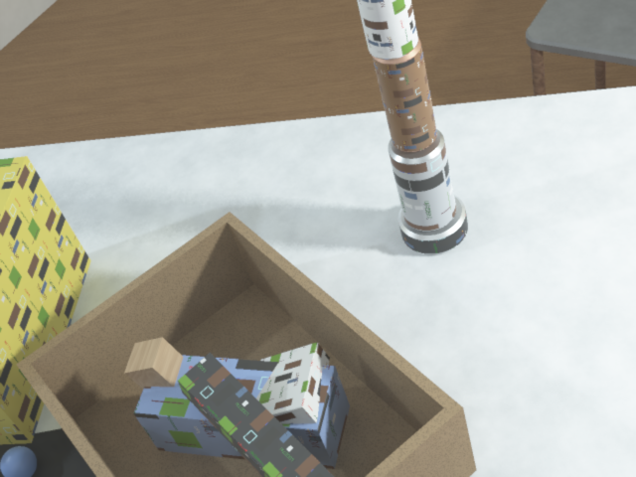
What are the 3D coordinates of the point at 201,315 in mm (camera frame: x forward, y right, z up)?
(1176, -146, -96)

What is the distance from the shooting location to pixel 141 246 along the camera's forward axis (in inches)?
51.47

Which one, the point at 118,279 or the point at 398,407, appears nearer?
the point at 398,407

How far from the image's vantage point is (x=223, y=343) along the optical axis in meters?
1.154

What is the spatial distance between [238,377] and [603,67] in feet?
6.115

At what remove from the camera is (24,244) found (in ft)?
3.746

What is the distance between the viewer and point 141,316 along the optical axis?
3.653 feet

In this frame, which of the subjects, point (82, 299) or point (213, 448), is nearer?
point (213, 448)

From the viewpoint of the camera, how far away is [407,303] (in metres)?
1.134

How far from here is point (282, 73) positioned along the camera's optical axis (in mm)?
3008

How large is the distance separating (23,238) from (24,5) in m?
2.664

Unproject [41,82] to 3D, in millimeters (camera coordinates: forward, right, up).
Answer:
(3292, -966, 543)

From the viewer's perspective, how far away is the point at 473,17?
2977 millimetres

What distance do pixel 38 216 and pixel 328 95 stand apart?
1786 millimetres

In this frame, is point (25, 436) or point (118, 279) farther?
point (118, 279)

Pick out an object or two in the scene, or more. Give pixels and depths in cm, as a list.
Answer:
- cube (154, 364): 100.4 cm
- box (295, 385): 96.9 cm

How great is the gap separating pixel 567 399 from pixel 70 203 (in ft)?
2.583

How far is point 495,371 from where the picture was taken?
3.420 ft
